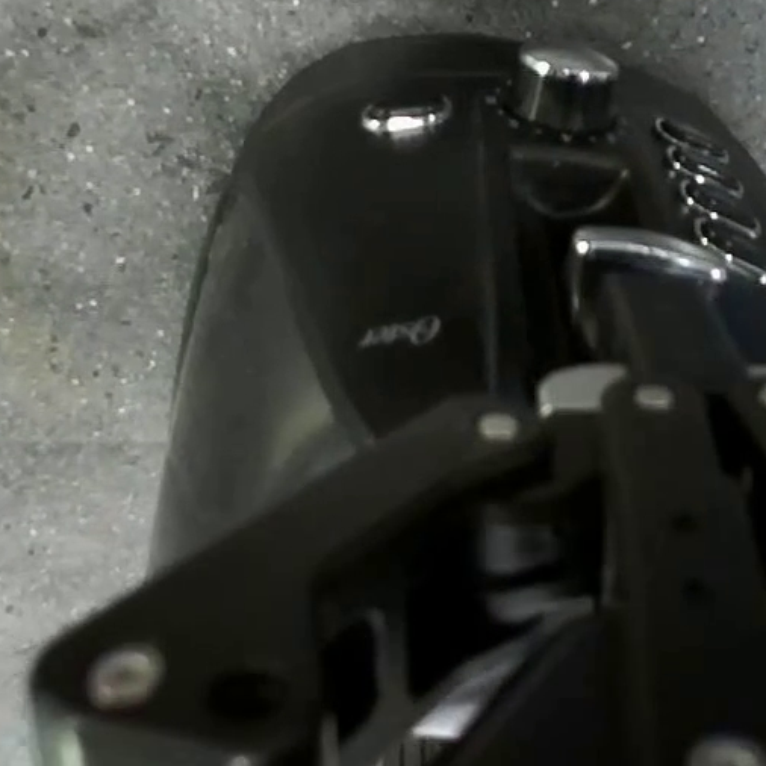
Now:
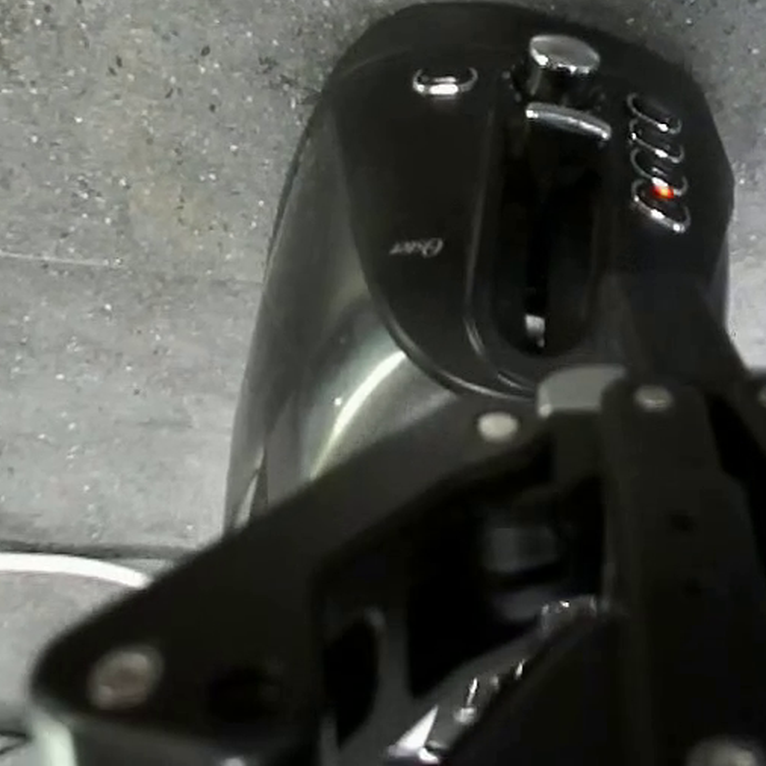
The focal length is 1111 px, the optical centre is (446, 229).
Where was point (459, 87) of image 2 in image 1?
[428, 118]
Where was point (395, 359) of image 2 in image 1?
hidden
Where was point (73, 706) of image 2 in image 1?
on the gripper
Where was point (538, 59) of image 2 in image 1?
[536, 68]
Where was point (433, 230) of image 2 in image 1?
[422, 307]
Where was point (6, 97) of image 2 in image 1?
out of view
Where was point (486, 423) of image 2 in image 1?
on the gripper
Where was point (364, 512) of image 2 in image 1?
on the gripper
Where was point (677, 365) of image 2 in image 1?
on the gripper
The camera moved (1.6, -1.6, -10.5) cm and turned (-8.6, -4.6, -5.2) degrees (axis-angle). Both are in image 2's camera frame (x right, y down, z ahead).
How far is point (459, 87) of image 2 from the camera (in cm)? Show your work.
Match in image 1: (428, 118)
Lens distortion: small
With the camera's turn undone = (428, 118) rotated by (8.6, 4.6, 5.2) degrees = (536, -52)
Parallax in y = -52 - 87 = -139 px
Pixels from centre = -52 - 229 = -281 px
Depth = (focal length × move down - pixels from centre × move ahead) / parallax = (1111 × (-1.6) - (-281) × (-10.5)) / (-139) = (-1777.6 - 2950.5) / (-139) = -4728.1 / (-139) = 34.0 cm
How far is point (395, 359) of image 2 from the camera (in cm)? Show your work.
Match in image 1: hidden, so can't triangulate
Depth ≈ 28.0 cm
